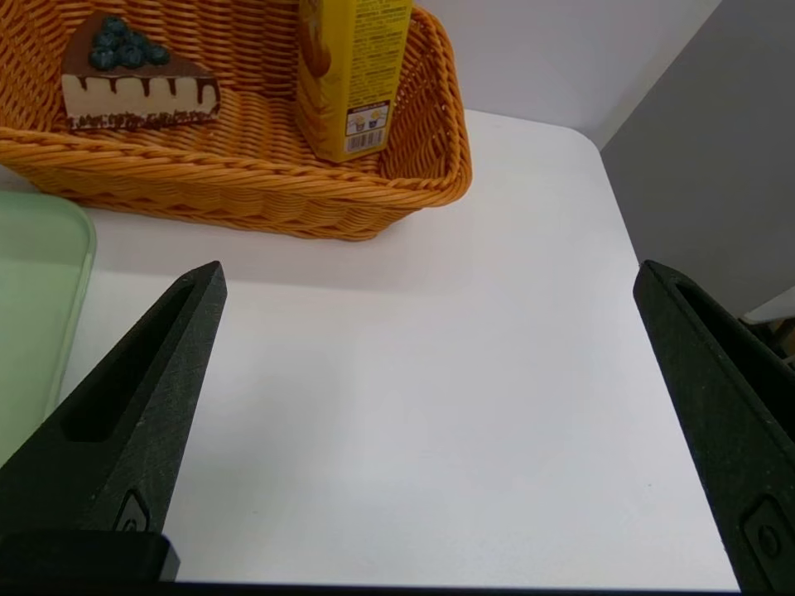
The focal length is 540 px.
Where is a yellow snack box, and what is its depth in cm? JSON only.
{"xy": [349, 30], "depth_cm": 30.3}
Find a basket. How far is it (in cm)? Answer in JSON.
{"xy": [228, 172], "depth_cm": 27.4}
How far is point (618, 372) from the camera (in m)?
0.380
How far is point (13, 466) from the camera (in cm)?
6.8
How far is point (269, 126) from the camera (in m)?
0.406
